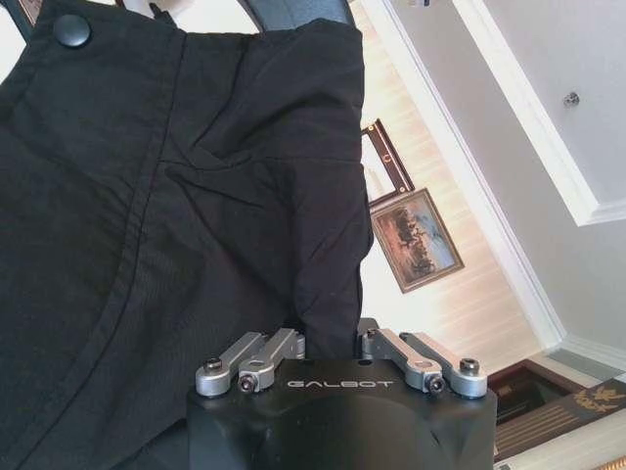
| the point at (567,72) depth (from camera) (m) | 2.19 |
| distant one of the point at (599,263), the point at (581,349) | point at (581,349) |
| the point at (536,187) vs the point at (518,395) farther | point at (518,395) |
| the point at (457,222) camera range (m) | 3.57 |
| the point at (536,376) camera distance (m) | 3.13 |
| the point at (567,72) to the point at (457,222) straight line (m) | 1.60 |
